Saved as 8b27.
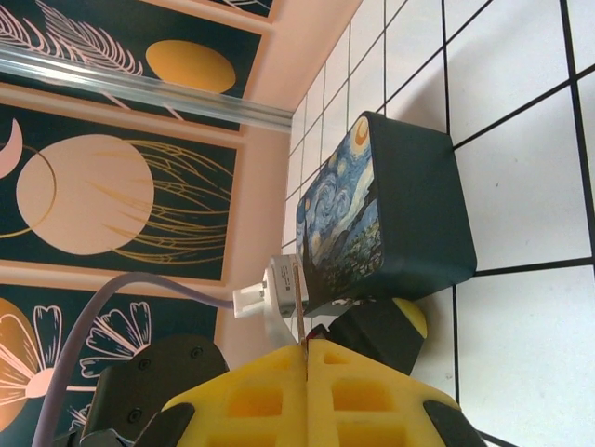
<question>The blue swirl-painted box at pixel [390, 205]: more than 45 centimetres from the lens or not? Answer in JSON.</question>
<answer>{"answer": false}</answer>
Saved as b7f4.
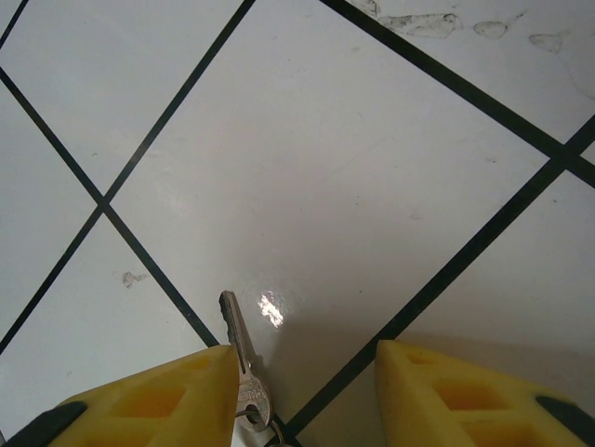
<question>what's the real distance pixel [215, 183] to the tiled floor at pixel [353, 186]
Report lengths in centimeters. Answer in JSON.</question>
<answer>{"answer_cm": 4.4}</answer>
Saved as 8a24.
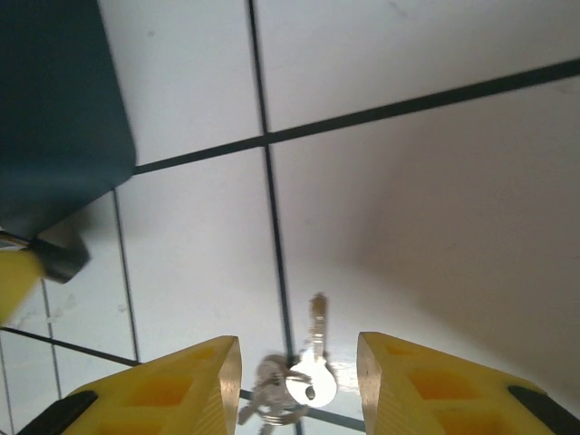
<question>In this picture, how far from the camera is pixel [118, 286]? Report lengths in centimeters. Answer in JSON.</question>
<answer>{"answer_cm": 19.1}</answer>
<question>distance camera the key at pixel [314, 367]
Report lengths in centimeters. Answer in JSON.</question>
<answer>{"answer_cm": 12.7}</answer>
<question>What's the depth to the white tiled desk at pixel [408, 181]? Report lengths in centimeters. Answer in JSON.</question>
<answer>{"answer_cm": 10.3}</answer>
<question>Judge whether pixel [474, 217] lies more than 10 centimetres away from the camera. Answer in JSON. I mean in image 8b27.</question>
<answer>{"answer": true}</answer>
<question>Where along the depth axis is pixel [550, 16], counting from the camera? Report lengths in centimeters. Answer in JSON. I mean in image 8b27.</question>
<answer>{"answer_cm": 21.9}</answer>
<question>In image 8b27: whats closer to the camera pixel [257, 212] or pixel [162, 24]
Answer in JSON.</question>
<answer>{"answer": "pixel [162, 24]"}</answer>
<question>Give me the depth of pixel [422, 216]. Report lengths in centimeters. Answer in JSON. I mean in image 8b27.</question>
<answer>{"answer_cm": 24.7}</answer>
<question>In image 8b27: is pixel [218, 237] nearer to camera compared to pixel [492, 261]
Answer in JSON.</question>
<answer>{"answer": false}</answer>
